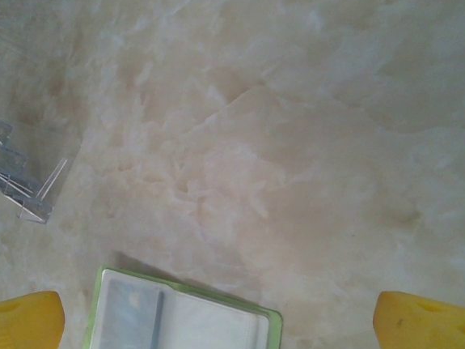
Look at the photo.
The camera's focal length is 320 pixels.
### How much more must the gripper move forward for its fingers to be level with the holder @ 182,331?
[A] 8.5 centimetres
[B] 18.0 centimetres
[A]

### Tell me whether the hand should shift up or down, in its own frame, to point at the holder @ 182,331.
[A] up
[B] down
[B]

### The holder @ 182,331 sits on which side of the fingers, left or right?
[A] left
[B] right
[A]

